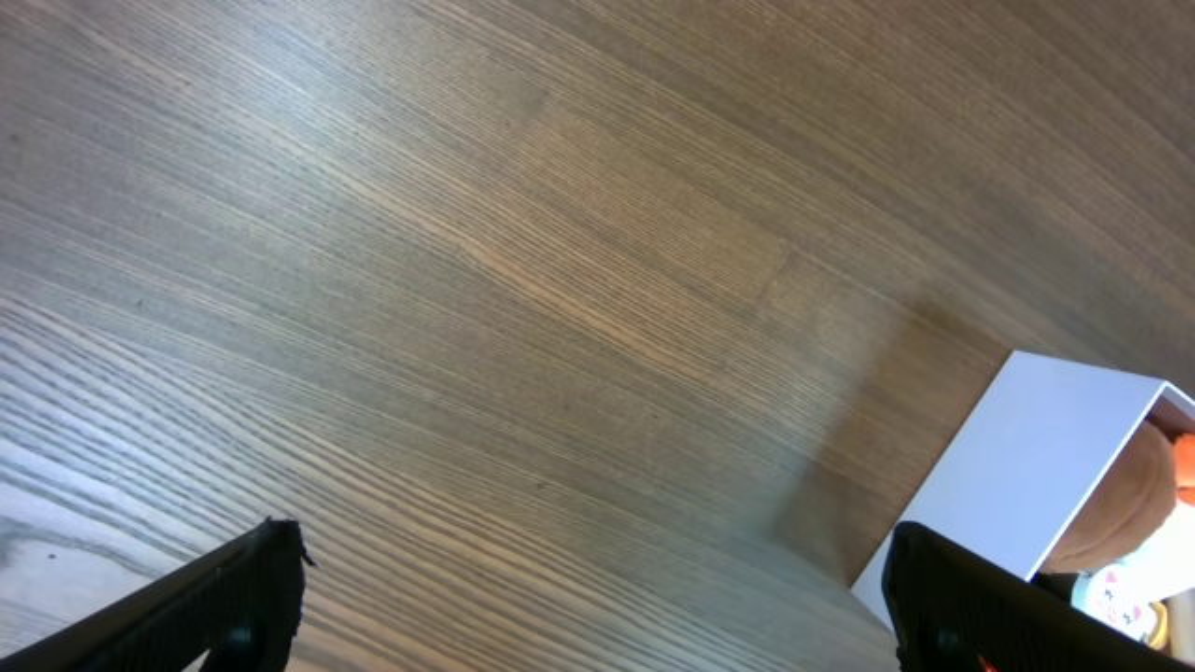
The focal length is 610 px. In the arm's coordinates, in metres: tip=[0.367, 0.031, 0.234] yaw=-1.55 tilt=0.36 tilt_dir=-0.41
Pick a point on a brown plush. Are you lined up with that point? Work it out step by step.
Brown plush: pixel (1126, 510)
Spot straight below the gripper: (528, 342)
Offset right in the picture ≈ 0.303 m
Offset up in the picture ≈ -0.080 m
Picture right, in the arm's axes = (cos(yaw), sin(yaw)) = (cos(-1.55), sin(-1.55)) = (0.021, -1.000)
Picture up, in the arm's axes = (-sin(yaw), cos(yaw)) = (1.000, 0.021)
Move = offset right · picture right + offset up · picture up = 0.303 · (0.021, -1.000) + (-0.080) · (1.000, 0.021) = (-0.074, -0.305) m
Goal = tip + move = (0.367, 0.031) + (-0.074, -0.305) = (0.293, -0.274) m
Length of the move = √((-0.074)² + (-0.305)²) = 0.314 m
Lined up (within 0.02 m)? 0.314 ≥ 0.02, so no
